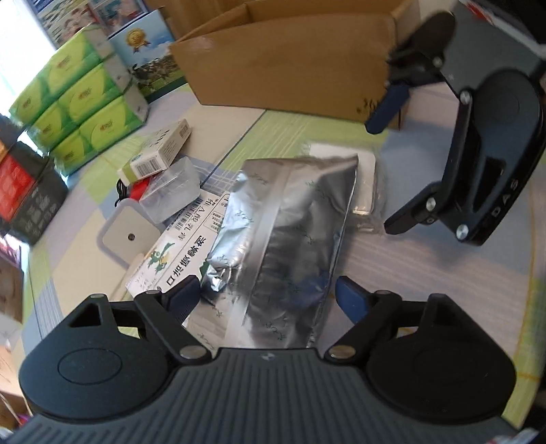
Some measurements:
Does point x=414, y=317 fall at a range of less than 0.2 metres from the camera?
yes
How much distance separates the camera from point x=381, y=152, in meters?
0.232
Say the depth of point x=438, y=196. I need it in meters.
0.111
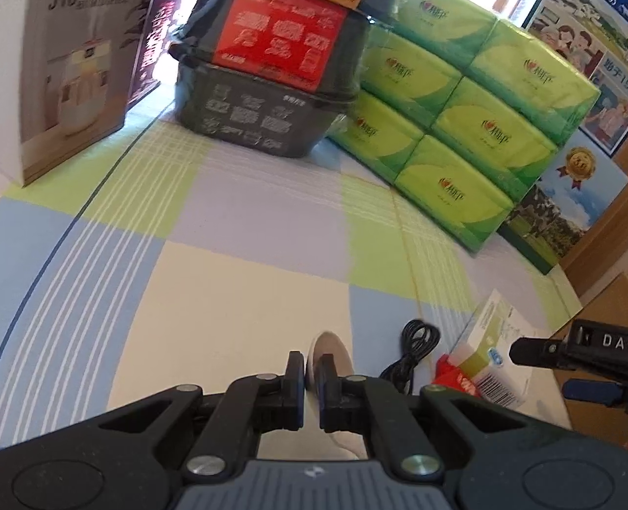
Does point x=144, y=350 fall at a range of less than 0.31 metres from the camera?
yes
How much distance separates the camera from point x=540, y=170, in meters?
0.323
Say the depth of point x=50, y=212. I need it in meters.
0.215
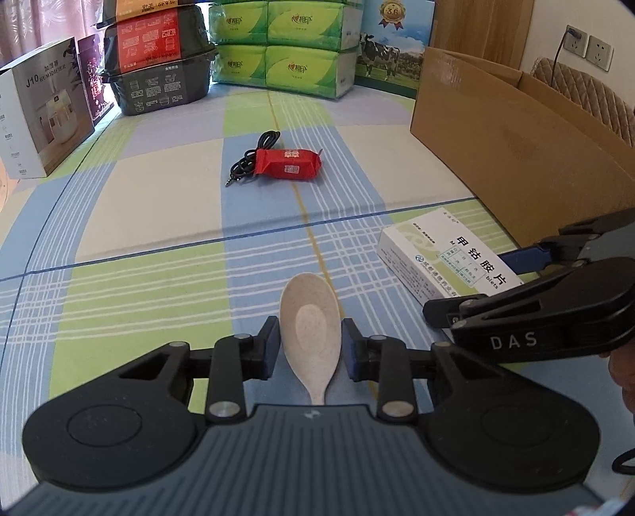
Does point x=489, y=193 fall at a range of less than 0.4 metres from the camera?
yes
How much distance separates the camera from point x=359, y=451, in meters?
0.047
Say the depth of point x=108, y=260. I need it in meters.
0.206
